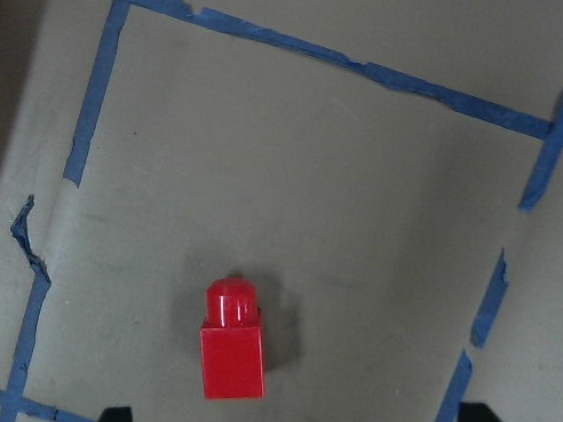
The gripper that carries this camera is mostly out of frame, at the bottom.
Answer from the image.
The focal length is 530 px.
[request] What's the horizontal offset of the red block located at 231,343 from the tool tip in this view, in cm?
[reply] left: 2.3
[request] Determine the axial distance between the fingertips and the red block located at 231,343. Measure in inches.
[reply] 4.1
